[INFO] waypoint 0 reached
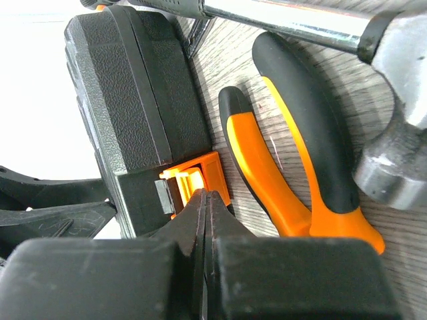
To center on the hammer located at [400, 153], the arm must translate right.
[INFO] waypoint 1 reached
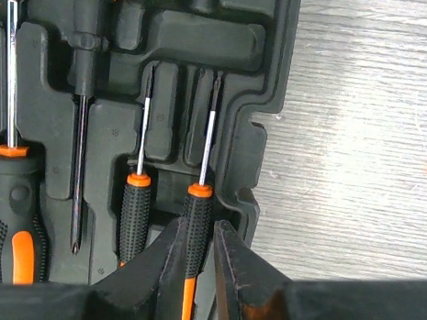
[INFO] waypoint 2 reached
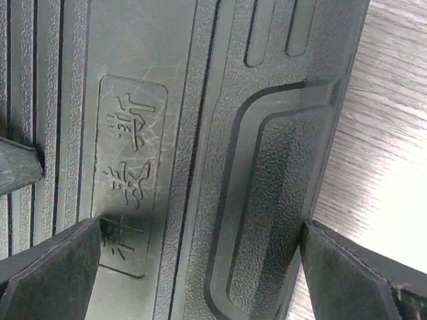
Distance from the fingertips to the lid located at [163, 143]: 4 cm.
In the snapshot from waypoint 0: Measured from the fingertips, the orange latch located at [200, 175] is 1 cm away.
